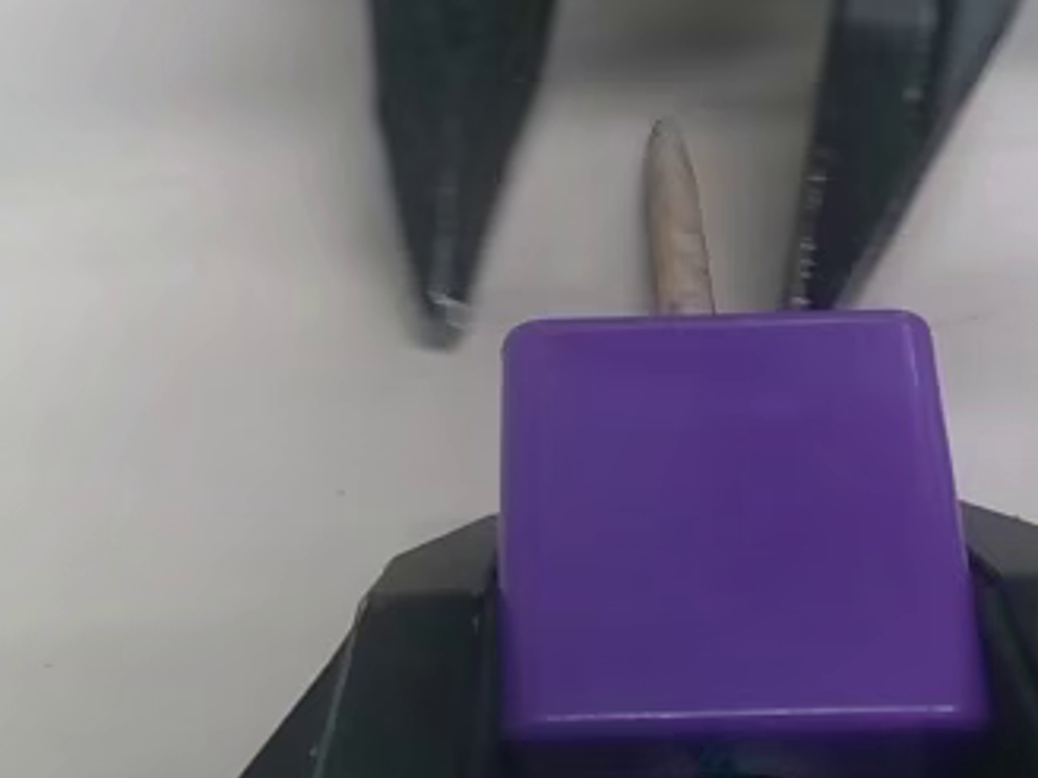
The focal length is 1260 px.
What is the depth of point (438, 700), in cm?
6.9
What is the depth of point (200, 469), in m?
0.110
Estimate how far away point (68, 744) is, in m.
0.097
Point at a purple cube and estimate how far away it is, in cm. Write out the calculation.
Pixel: (738, 526)
Opposite edges: (501, 585), (970, 579)
Apparent span = √((970 - 501)² + (585 - 579)²) = 469 px
Actual span ≈ 2.8 cm
Distance from the camera = focal length · actual span / apparent span = 1260 · 2.8 / 469 = 7.5 cm
